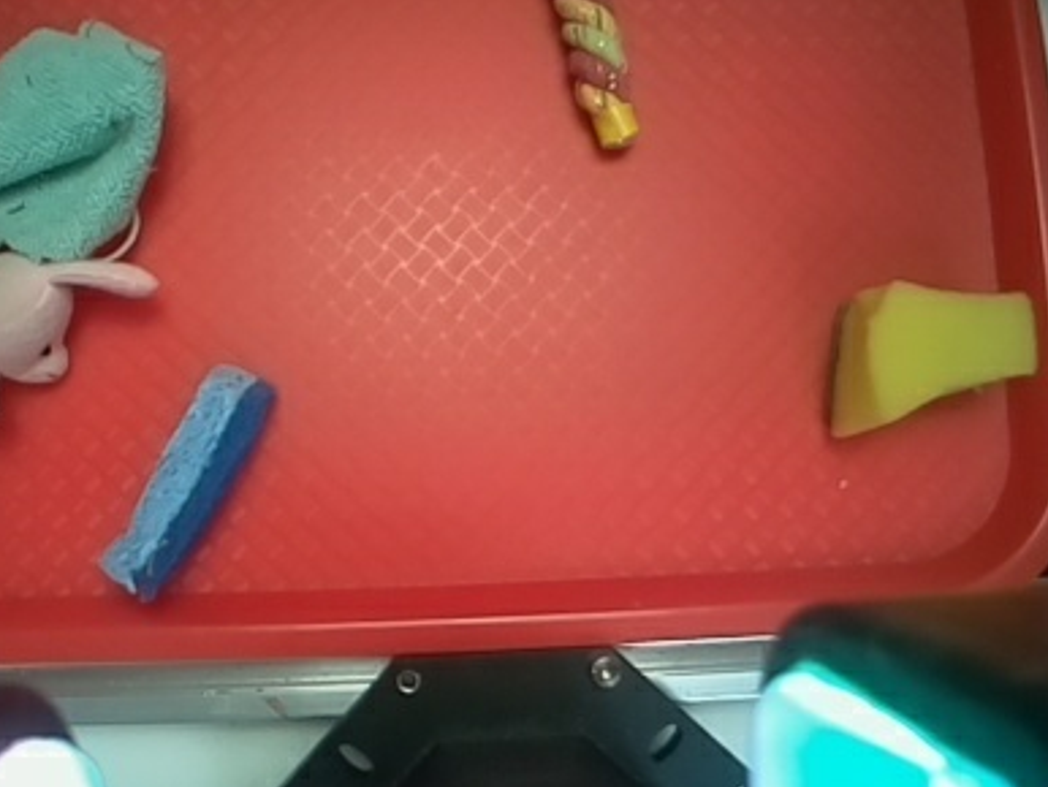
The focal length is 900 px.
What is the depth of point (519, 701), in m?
0.27
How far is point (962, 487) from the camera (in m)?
0.30
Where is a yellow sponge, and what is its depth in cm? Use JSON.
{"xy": [913, 343], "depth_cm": 28.2}
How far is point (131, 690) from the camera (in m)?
0.29
